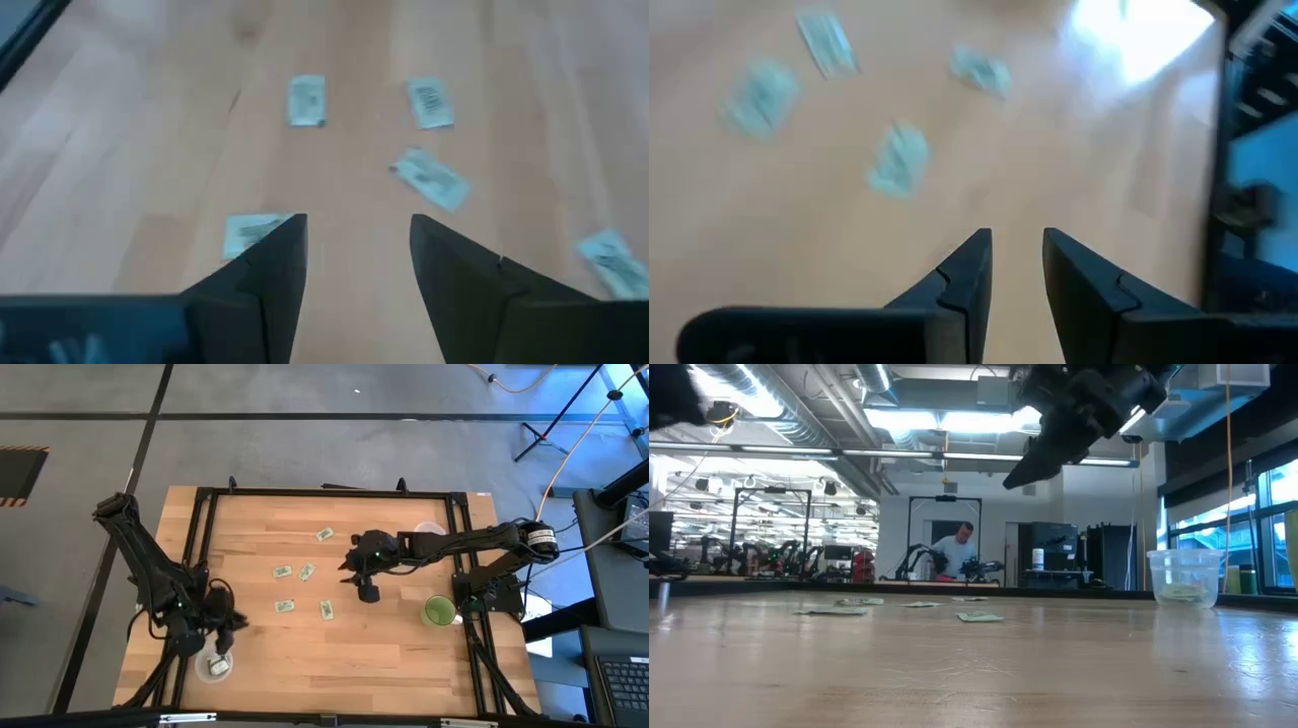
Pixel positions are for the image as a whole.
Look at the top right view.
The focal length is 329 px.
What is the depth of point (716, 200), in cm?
22.1
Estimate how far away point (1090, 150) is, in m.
0.350
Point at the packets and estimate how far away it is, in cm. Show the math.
Position in the image: (897, 161)
Endpoints: (879, 152), (924, 171)
Size in pixels = sqrt((924 - 879)^2 + (171 - 152)^2) = 49 px
Real size ≈ 4.0 cm
Distance = focal length * real size / size in pixels = 329 * 4.0 / 49 = 26.9 cm
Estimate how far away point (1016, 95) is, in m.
0.348
